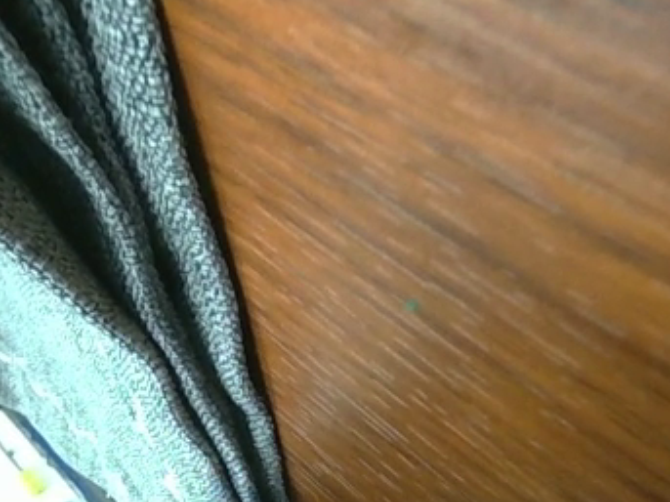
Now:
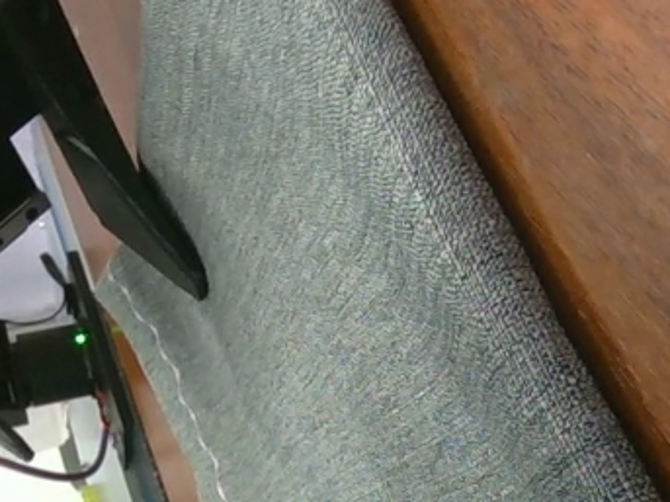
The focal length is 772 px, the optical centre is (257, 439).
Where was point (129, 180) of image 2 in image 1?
moved
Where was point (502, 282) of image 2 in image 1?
moved
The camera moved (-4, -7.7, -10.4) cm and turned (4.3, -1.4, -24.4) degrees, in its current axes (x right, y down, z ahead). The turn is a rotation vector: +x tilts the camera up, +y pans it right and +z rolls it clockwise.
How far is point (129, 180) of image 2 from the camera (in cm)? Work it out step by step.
Same point in image 1: it moved, so can't triangulate
Estimated depth ≈ 28.0 cm
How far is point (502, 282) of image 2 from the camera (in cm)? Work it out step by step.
Same point in image 1: it moved, so can't triangulate
Estimated depth ≈ 12.0 cm
